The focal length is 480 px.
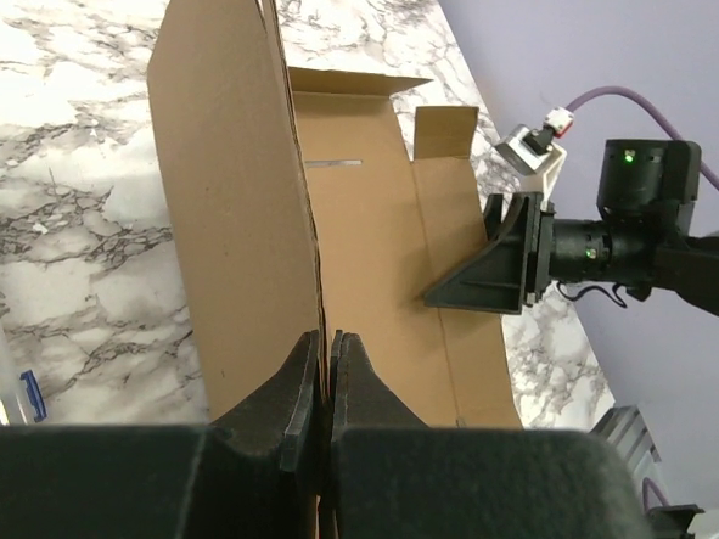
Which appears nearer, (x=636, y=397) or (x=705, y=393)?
(x=705, y=393)

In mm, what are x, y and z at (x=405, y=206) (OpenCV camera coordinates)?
(43, -59, 447)

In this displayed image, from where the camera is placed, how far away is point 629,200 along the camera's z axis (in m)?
0.405

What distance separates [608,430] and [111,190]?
27.49 inches

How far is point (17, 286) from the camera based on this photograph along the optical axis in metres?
0.289

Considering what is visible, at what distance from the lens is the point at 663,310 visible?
0.679m

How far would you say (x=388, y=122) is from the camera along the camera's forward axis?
0.453 metres

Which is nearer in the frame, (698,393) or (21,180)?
(21,180)

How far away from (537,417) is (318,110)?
441 mm

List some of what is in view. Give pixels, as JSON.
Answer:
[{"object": "paper box", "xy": [235, 217]}]

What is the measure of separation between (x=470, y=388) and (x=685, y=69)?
0.501 metres

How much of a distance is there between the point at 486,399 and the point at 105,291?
340mm

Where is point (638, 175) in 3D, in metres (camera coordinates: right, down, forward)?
(0.232, -0.078, 0.399)

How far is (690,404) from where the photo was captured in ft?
2.233

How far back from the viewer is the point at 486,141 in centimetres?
72.2

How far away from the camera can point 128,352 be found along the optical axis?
31.6 cm

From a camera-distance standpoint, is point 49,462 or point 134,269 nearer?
point 49,462

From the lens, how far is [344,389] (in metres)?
0.095
